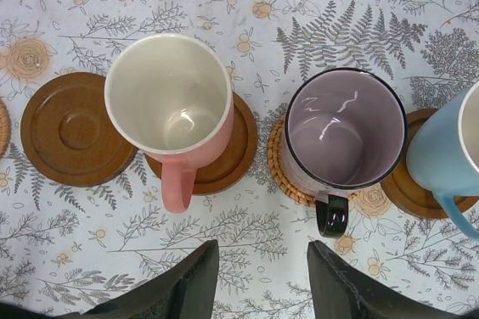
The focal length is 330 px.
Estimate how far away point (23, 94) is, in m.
0.321
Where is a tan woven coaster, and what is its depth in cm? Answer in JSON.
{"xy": [0, 122], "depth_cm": 31.1}
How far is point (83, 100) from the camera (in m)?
0.314
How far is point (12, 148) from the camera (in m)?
0.316
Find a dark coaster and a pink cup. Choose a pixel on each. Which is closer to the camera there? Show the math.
Dark coaster: at (71, 142), depth: about 31.3 cm
Pink cup: at (168, 85), depth: about 26.5 cm
Depths: 26.5 < 31.3
Answer: pink cup
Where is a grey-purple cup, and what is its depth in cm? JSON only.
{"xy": [345, 125], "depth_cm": 31.4}
